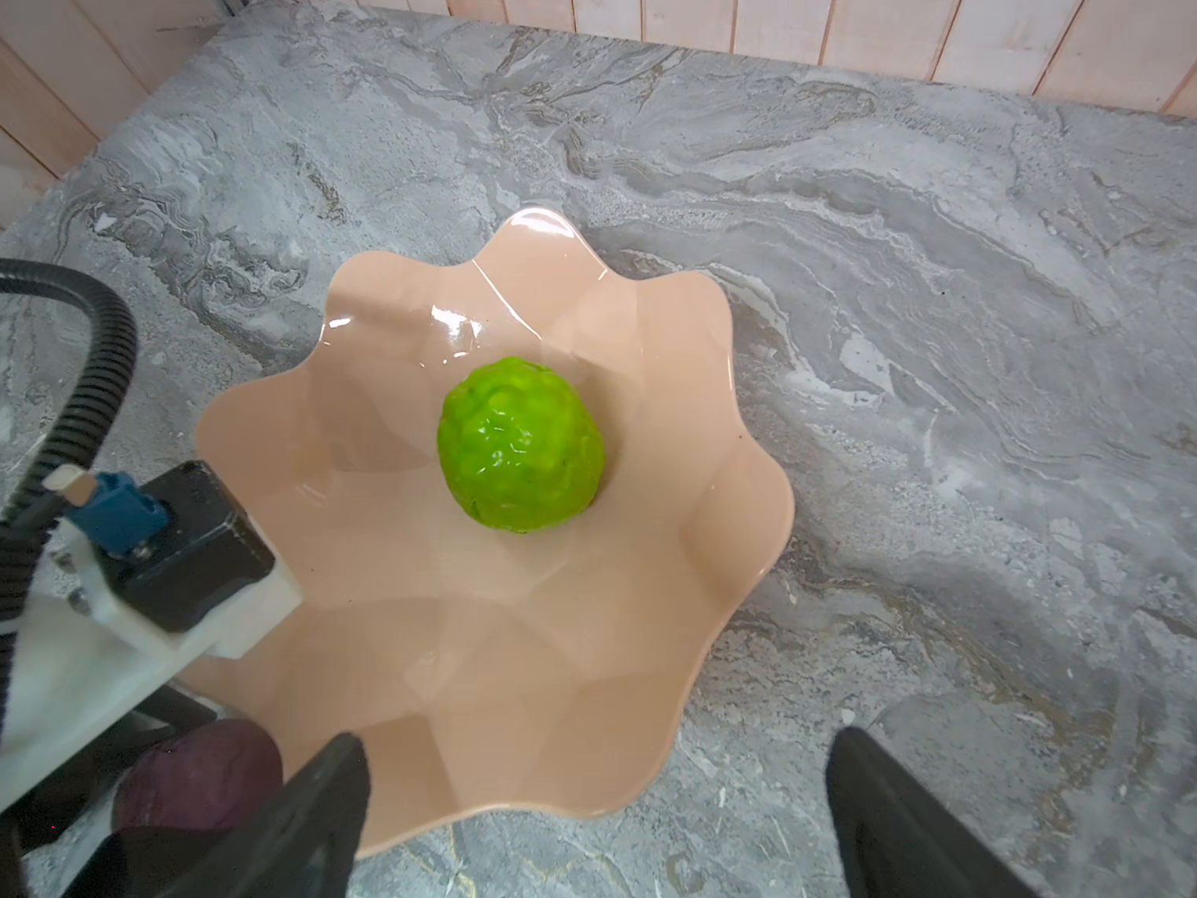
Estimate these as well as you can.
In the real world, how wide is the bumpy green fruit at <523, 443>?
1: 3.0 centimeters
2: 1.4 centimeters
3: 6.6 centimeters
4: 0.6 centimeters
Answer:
3
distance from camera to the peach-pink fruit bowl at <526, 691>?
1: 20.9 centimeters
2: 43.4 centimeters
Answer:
1
